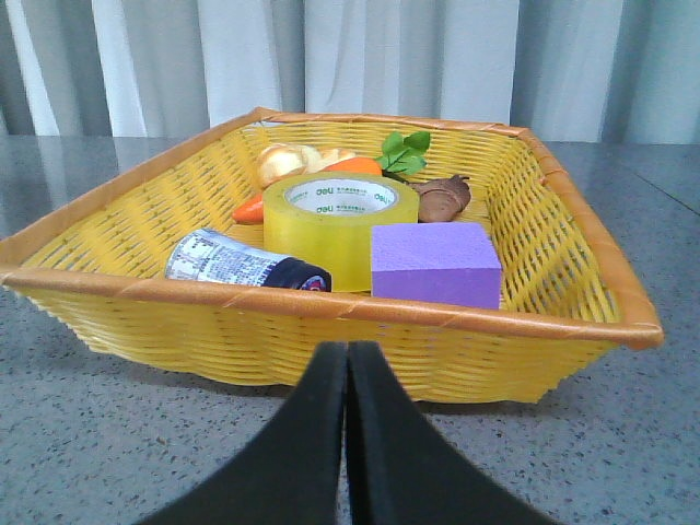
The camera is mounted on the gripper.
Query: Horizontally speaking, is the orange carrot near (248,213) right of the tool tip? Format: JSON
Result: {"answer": false}
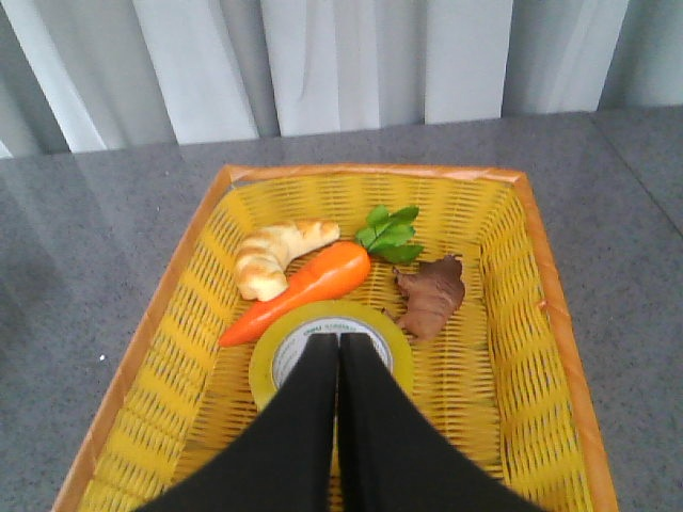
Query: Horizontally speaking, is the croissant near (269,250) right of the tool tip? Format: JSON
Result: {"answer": false}
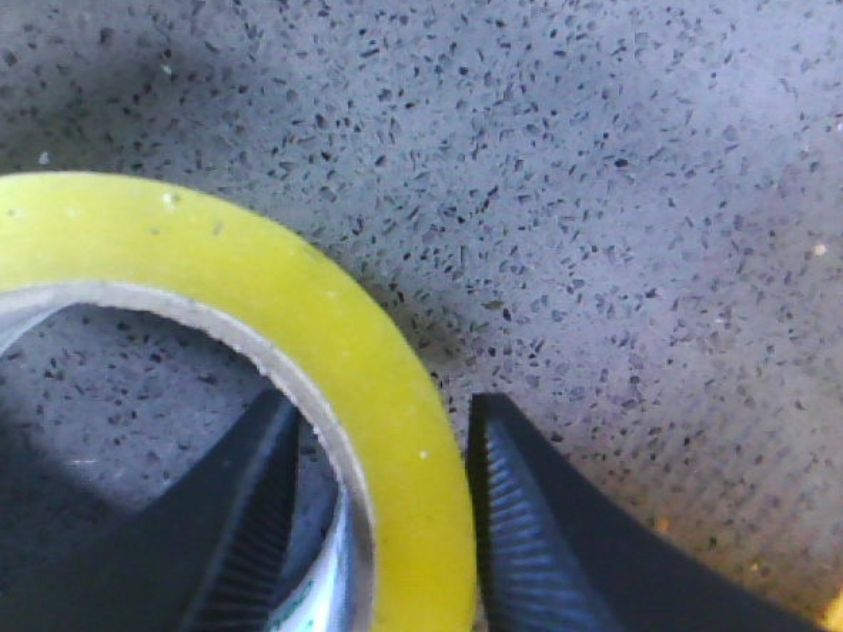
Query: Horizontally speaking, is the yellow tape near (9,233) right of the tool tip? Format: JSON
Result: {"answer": false}
